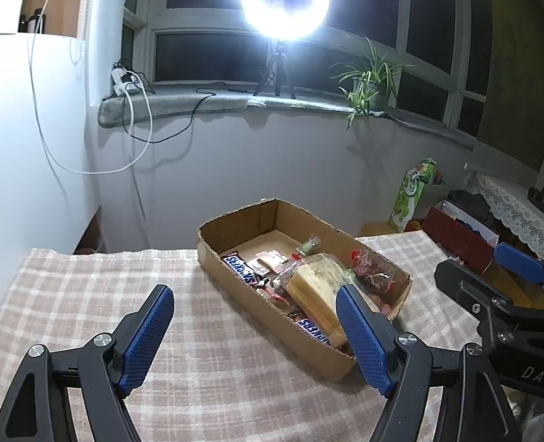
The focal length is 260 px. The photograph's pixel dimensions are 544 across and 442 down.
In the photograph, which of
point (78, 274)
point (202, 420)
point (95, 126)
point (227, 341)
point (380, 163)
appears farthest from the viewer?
point (380, 163)

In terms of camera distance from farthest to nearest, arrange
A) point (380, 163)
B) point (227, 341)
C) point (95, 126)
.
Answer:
point (380, 163)
point (95, 126)
point (227, 341)

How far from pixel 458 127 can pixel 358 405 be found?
2.309 m

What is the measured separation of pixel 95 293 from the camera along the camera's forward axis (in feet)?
0.888

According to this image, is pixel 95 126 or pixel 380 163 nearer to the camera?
pixel 95 126

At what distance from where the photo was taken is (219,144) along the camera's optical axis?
0.682 metres

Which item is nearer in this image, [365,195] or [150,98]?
[150,98]

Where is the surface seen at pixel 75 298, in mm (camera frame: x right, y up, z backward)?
(-259, -105, -253)

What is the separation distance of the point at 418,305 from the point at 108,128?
805 millimetres

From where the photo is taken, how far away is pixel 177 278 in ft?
1.069

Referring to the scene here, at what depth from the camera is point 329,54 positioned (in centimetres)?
126.1

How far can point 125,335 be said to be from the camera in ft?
0.237

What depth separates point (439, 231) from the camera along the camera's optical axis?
0.769 m

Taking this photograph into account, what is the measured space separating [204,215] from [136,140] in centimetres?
31.5

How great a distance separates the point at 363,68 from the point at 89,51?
149.7 cm

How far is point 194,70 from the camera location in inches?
46.13

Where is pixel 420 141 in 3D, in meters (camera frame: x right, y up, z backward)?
(0.579, 0.304, -0.836)

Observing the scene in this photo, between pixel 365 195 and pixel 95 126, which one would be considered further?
pixel 365 195

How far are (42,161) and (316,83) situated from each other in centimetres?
142.3

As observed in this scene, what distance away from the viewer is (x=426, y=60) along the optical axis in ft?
4.454

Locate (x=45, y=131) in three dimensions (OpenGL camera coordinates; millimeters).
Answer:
(-451, 182, -337)

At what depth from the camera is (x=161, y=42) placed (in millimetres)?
1026

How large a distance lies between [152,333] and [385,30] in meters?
1.914
